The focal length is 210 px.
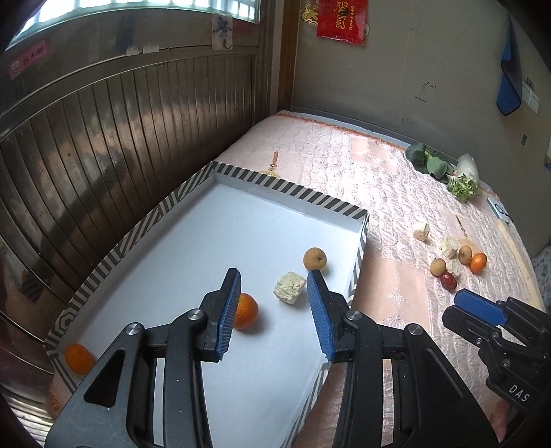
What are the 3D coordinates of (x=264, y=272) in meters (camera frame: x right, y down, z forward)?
(-0.008, 0.048, 0.212)

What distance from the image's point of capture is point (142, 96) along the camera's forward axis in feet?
0.698

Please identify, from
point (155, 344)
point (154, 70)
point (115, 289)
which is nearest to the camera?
point (155, 344)

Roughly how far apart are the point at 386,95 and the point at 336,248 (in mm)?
655

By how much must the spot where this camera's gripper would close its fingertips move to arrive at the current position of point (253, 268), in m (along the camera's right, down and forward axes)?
(-0.019, 0.010, 0.084)

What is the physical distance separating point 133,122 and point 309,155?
320mm

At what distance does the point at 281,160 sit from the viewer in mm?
375

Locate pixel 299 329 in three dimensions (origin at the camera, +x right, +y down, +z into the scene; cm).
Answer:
(2.4, 9.3, 17.3)

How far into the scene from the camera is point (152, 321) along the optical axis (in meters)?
0.163

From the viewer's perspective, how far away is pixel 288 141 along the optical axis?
0.438m

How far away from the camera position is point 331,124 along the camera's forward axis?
21.68 inches

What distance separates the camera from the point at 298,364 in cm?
15.1

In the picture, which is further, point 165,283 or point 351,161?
point 351,161

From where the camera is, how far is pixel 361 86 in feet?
1.879

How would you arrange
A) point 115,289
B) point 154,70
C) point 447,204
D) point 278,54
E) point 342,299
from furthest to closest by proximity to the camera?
point 278,54
point 447,204
point 154,70
point 115,289
point 342,299

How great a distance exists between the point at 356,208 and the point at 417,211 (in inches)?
6.65

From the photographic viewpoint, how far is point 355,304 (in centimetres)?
19.2

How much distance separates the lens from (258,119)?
59.5cm

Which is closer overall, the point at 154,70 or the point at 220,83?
the point at 154,70

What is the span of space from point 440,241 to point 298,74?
2.281 ft

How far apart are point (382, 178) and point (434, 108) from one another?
0.503 metres

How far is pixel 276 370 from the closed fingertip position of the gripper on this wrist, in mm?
87

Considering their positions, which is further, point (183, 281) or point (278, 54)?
point (278, 54)

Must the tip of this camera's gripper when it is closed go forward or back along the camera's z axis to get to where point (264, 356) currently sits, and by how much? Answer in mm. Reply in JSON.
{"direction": "forward", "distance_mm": 24}

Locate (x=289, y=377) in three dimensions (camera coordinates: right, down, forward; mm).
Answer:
(14, 125, 142)

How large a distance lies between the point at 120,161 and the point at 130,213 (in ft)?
0.271

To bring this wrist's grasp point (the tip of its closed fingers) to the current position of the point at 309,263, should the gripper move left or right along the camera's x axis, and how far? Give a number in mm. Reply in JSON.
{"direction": "right", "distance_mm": 36}
